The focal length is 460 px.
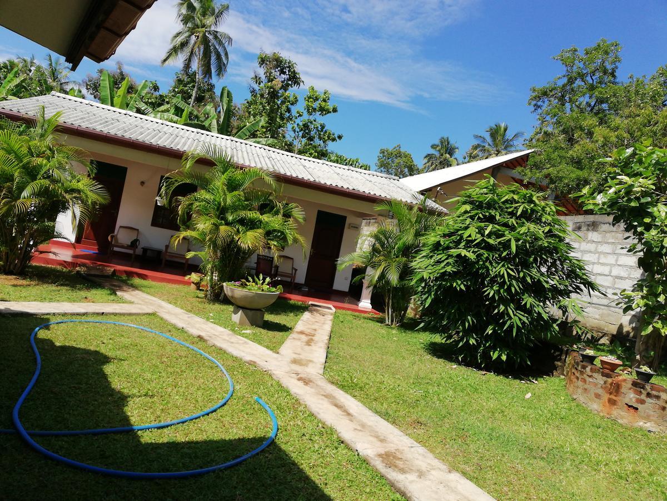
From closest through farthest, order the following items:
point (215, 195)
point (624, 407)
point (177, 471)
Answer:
1. point (177, 471)
2. point (624, 407)
3. point (215, 195)

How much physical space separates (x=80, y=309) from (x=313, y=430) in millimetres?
4485

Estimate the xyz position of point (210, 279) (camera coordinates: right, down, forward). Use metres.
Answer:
(-2.63, 0.61, 9.74)

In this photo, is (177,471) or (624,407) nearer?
(177,471)

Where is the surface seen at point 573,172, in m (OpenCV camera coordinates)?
(10.13, -3.30, 19.23)

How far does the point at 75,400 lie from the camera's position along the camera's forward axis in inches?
148

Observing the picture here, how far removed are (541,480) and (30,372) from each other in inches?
182

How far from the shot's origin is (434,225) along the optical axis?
33.7 ft

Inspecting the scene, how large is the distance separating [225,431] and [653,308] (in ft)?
18.8

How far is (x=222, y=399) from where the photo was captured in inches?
175

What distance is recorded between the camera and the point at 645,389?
5414 mm

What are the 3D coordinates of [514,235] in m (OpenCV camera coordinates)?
(2.86, -0.23, 7.20)

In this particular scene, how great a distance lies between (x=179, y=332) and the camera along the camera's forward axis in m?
6.69

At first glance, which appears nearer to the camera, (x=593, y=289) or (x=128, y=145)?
(x=593, y=289)

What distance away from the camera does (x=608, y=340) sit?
8.30m

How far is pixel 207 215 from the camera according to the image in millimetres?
9281

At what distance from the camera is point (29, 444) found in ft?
9.72

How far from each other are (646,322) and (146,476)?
6.44 m

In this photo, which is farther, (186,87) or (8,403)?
(186,87)

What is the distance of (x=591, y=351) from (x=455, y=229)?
279cm

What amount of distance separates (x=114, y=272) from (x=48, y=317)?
449cm

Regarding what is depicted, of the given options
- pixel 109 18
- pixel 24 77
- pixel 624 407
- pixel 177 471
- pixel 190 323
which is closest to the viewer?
pixel 109 18

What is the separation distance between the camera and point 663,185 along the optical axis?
621 centimetres
